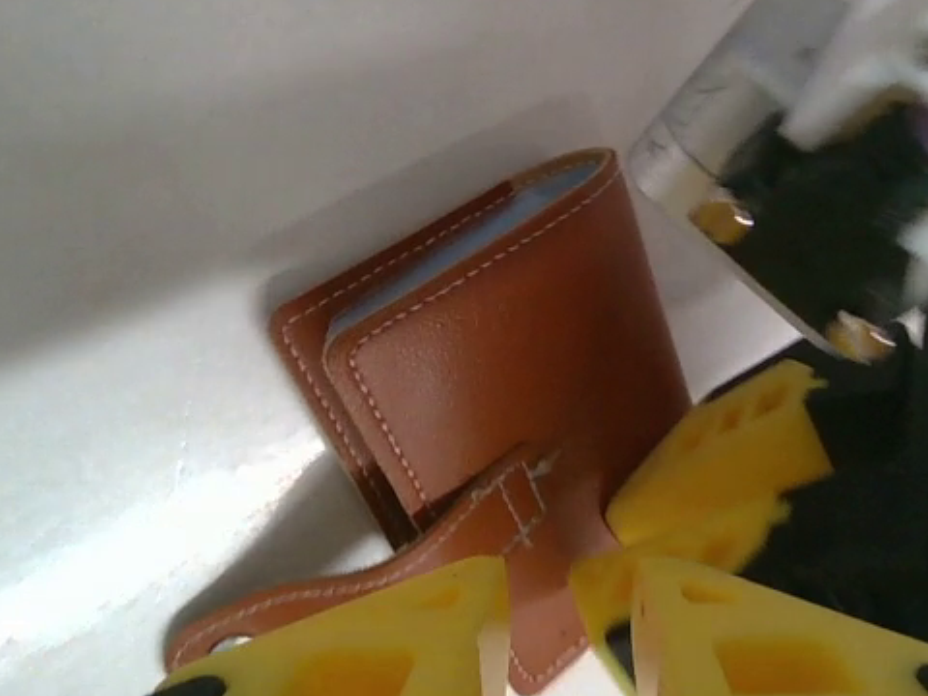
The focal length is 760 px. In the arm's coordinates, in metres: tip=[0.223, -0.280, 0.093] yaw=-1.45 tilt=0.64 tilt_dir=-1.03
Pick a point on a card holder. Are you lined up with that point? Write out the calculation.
Card holder: pixel (499, 331)
Going straight down, the gripper lands at: (395, 450)
Gap right in the picture: about 0.022 m
Gap up in the picture: about 0.020 m
Picture right, in the arm's axes = (cos(yaw), sin(yaw)) = (cos(-1.45), sin(-1.45)) = (0.121, -0.993)
Picture up, in the arm's axes = (-sin(yaw), cos(yaw)) = (0.993, 0.121)
Move = gap right * picture right + gap up * picture up = 0.022 * (0.121, -0.993) + 0.020 * (0.993, 0.121) = (0.023, -0.019) m
New position = tip + move = (0.223, -0.280) + (0.023, -0.019) = (0.246, -0.299) m
Length of the move = sqrt(0.023^2 + (-0.019)^2) = 0.030 m
Lined up (within 0.02 m)? 0.030 >= 0.02, so no
